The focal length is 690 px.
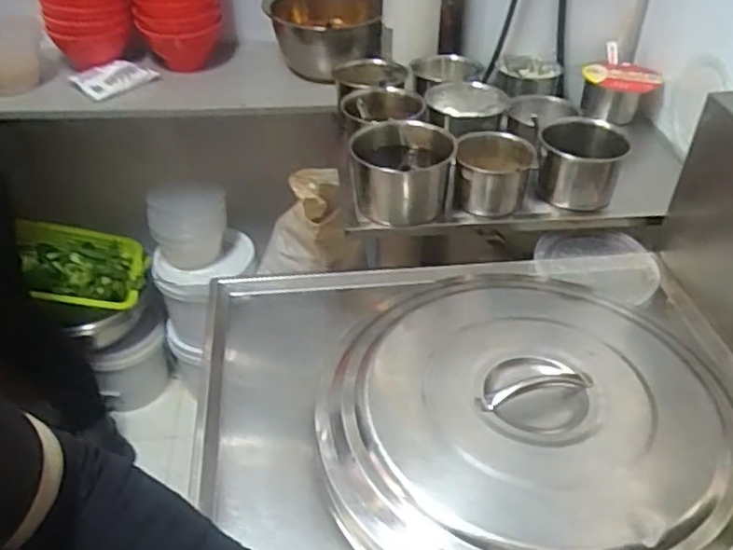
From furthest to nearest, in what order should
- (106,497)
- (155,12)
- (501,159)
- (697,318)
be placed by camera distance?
(155,12) → (501,159) → (697,318) → (106,497)

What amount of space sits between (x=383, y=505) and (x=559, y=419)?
0.214 m

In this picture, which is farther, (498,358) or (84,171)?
(84,171)

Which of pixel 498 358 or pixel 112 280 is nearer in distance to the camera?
pixel 498 358

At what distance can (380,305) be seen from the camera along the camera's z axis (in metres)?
0.925

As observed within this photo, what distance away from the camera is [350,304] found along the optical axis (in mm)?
940

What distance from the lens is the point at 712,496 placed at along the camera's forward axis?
0.649 meters

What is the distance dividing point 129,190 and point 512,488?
1.168m

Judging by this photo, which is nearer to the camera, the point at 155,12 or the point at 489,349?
the point at 489,349

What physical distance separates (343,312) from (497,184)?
0.919 feet

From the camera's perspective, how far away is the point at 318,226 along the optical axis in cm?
131.9

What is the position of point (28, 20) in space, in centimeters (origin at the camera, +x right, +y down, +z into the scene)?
(-61.5, -46.2, 125.1)

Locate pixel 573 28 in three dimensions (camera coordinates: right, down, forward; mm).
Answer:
(409, -486, 1355)

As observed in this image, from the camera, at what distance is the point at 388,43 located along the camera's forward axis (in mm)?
1233

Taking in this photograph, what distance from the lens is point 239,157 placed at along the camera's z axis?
4.777 feet

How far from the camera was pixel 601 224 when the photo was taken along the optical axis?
101.6 centimetres

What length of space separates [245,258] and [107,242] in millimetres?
327

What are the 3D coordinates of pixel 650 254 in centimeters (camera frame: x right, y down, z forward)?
(41.6, -3.1, 100.7)

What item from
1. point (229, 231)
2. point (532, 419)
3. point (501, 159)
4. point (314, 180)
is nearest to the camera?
point (532, 419)

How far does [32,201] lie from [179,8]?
0.591 meters

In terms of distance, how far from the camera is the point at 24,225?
1525 millimetres

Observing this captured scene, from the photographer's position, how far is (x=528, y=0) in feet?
4.422

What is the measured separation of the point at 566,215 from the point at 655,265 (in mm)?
142
